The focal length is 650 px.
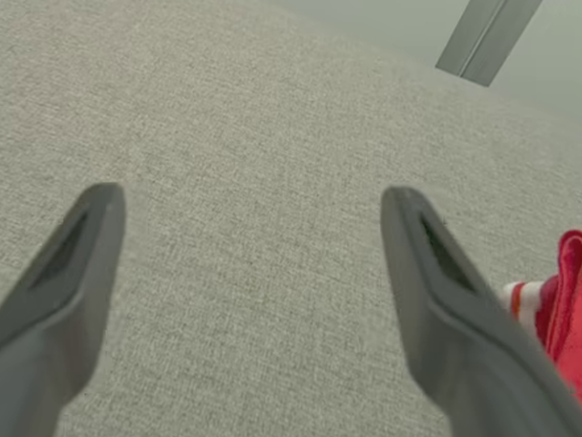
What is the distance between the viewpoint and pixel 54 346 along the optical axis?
76mm

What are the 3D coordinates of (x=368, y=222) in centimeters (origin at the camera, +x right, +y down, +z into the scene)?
(3.6, 0.1, 30.0)

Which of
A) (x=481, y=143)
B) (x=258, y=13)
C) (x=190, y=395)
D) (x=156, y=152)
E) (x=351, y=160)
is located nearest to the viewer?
(x=190, y=395)

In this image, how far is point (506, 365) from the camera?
7.5cm

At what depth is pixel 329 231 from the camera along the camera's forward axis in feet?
0.942

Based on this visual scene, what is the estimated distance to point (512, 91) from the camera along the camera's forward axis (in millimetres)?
816

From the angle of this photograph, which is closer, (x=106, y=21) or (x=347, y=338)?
(x=347, y=338)

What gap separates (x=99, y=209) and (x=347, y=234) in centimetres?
20.3

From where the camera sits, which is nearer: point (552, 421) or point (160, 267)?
point (552, 421)

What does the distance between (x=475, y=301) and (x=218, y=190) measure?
8.23 inches

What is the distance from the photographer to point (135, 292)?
0.756 ft

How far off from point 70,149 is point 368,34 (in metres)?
0.598

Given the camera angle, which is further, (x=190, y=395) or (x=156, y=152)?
(x=156, y=152)

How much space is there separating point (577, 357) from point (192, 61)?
0.244 m

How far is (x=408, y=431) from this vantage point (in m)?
0.230

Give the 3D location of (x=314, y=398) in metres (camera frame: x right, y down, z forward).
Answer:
(0.008, 0.061, 0.226)

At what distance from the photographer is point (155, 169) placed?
279mm

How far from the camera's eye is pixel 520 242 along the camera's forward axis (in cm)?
32.8

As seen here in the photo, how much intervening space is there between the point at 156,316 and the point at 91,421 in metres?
0.044

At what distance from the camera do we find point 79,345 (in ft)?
0.265

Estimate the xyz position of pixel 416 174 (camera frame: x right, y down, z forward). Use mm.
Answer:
(66, -24, 343)

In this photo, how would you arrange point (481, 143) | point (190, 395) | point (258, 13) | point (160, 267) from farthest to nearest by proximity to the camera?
1. point (258, 13)
2. point (481, 143)
3. point (160, 267)
4. point (190, 395)

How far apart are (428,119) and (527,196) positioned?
0.075 m
